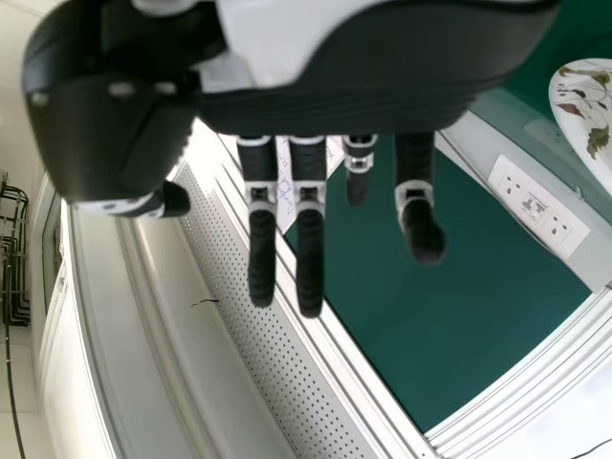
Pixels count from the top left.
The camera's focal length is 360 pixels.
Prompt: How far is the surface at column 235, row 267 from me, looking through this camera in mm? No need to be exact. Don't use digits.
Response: Nine hundred sixty-seven millimetres

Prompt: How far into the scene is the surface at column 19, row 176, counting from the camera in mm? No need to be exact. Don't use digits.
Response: Two thousand nineteen millimetres

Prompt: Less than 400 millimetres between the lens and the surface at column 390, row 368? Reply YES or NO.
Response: NO

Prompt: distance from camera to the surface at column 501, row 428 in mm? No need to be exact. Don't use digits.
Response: Five hundred sixty-three millimetres

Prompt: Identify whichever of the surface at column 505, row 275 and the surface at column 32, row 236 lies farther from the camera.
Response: The surface at column 32, row 236

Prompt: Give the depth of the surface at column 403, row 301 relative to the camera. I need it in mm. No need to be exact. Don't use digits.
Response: Seven hundred six millimetres

